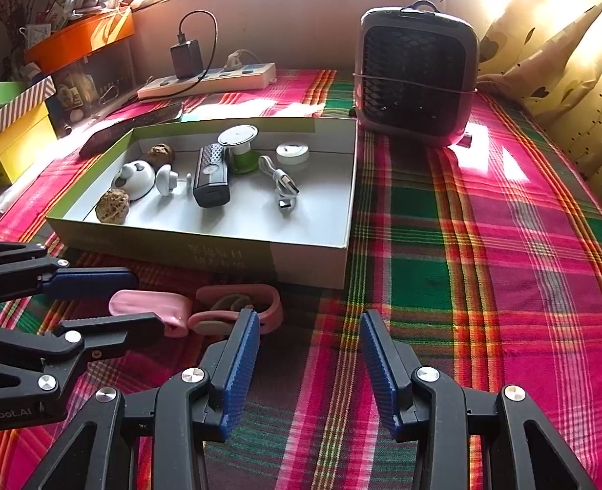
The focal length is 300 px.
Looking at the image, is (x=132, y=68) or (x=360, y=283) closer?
(x=360, y=283)

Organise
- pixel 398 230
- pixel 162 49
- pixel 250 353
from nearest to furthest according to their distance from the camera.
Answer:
1. pixel 250 353
2. pixel 398 230
3. pixel 162 49

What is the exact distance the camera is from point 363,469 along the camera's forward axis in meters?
0.102

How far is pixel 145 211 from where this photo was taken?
0.227 metres

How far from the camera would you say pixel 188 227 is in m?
0.208

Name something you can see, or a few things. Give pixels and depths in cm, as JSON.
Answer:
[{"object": "pouch", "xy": [163, 307], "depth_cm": 14.5}, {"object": "small pink heater", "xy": [417, 75], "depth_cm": 22.0}, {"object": "box", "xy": [309, 258], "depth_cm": 15.0}, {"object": "charger", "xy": [185, 59], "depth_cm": 41.3}]

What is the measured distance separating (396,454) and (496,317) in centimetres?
9.5

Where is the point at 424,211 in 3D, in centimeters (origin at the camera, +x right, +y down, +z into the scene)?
(9.0, -2.4, 20.6)

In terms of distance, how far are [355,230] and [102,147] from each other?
34.9cm

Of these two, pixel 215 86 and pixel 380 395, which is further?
pixel 215 86

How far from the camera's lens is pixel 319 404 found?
0.125 meters

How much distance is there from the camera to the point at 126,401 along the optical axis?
67 mm

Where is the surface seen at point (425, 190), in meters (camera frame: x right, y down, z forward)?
(0.099, -0.043, 0.223)

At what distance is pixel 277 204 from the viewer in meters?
0.218

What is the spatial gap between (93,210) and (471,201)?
1.096ft

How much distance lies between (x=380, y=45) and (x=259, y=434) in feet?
0.967

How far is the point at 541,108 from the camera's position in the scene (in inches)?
14.62

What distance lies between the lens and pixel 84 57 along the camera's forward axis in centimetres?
39.4
